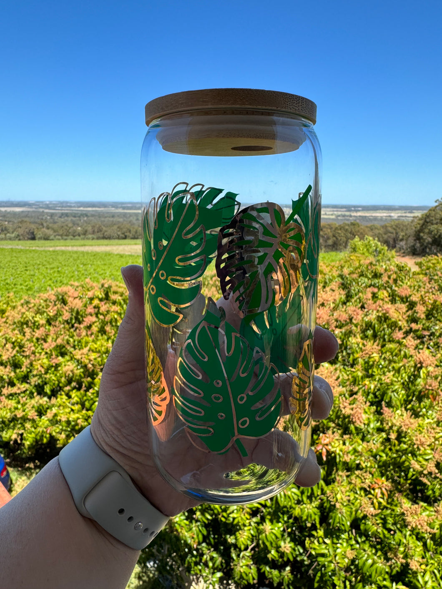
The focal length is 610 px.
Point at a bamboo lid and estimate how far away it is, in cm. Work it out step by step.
Pixel: (230, 102)
Opposite edges: (145, 105), (313, 102)
Apparent size = sqrt((313 - 145)^2 + (105 - 102)^2) = 168 px
Real size ≈ 5.8 cm
Depth = focal length * real size / apparent size = 610 * 5.8 / 168 = 21.1 cm
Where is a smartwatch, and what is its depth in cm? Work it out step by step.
Pixel: (108, 493)
Opposite edges: (66, 446), (150, 541)
Apparent size = sqrt((150 - 66)^2 + (541 - 446)^2) = 127 px
Real size ≈ 6.0 cm
Depth = focal length * real size / apparent size = 610 * 6.0 / 127 = 28.8 cm
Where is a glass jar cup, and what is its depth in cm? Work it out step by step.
Pixel: (229, 289)
Opposite edges: (229, 503), (232, 88)
Apparent size = sqrt((232 - 229)^2 + (503 - 88)^2) = 415 px
Real size ≈ 15.2 cm
Depth = focal length * real size / apparent size = 610 * 15.2 / 415 = 22.3 cm
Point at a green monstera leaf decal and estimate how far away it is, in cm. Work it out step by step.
Pixel: (224, 387)
Opposite edges: (209, 304), (243, 455)
Apparent size = sqrt((243 - 209)^2 + (455 - 304)^2) = 155 px
Real size ≈ 5.7 cm
Depth = focal length * real size / apparent size = 610 * 5.7 / 155 = 22.4 cm
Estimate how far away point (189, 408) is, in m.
0.228
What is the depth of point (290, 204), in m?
0.221
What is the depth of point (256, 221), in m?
0.215
